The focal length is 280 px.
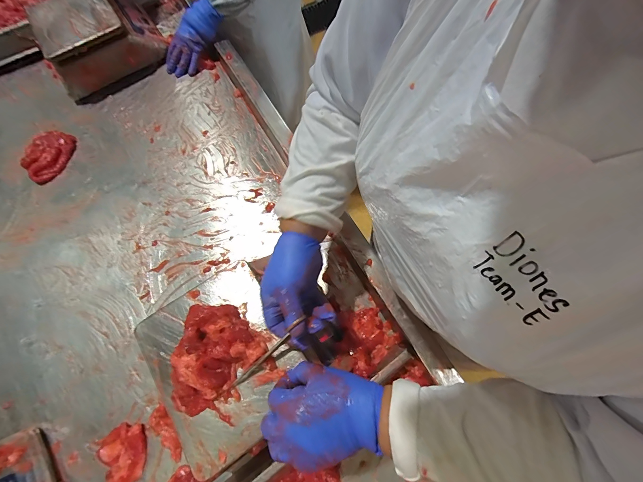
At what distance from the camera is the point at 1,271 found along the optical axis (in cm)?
57.7

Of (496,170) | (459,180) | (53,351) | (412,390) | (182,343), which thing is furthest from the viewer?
(53,351)

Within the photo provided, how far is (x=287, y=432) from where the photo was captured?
299mm

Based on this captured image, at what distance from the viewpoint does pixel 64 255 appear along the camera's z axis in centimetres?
59.7

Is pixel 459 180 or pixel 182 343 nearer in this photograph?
pixel 459 180

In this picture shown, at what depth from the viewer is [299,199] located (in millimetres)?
371

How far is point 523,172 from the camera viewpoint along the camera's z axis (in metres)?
0.159

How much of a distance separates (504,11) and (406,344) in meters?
0.455

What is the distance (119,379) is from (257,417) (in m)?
0.323

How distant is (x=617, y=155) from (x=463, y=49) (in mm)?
101

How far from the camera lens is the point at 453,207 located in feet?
0.682

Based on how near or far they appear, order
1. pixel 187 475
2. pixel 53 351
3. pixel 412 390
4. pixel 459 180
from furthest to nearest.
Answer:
pixel 53 351 → pixel 187 475 → pixel 412 390 → pixel 459 180

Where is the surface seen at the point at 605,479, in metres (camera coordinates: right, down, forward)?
(0.201, 0.169, 0.201)

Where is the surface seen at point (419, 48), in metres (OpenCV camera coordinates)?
(0.074, -0.146, 0.216)

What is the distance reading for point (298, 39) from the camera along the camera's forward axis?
0.999 metres

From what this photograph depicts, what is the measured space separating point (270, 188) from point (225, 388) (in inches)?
15.80

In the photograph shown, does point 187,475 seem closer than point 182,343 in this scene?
No

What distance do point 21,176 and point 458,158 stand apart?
36.17 inches

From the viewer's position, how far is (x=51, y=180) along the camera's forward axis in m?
0.658

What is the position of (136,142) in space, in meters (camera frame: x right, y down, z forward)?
(-0.448, -0.240, 0.687)

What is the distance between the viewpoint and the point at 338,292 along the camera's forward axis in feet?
1.777

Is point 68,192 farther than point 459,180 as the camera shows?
Yes

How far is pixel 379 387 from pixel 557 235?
233 mm
